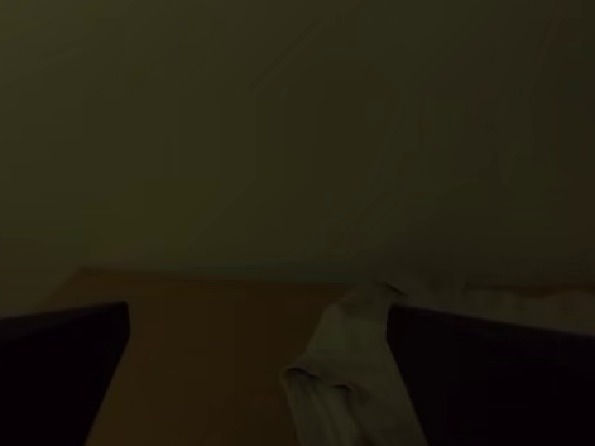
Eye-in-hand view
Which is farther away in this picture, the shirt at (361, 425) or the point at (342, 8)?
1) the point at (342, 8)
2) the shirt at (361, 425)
1) the point at (342, 8)
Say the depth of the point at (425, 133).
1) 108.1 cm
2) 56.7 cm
2) 56.7 cm
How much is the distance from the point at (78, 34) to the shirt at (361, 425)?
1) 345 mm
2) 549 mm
2) 549 mm
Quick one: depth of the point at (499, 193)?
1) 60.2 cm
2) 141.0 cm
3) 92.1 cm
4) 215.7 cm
1) 60.2 cm
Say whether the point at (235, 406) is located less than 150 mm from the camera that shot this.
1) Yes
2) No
2) No
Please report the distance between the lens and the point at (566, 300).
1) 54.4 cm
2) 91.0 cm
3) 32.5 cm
1) 54.4 cm
